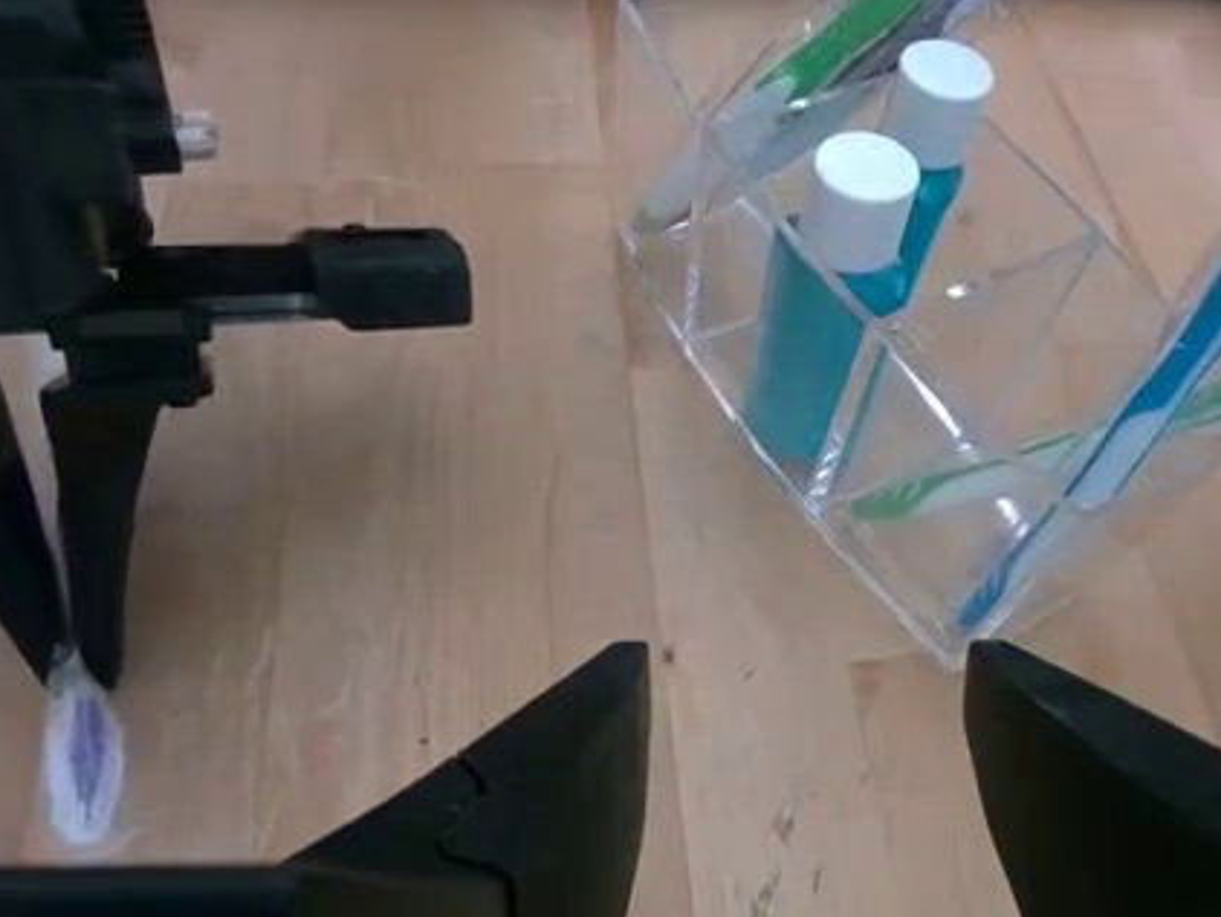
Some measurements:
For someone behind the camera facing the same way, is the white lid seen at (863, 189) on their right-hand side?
yes
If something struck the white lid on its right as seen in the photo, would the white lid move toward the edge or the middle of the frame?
the middle
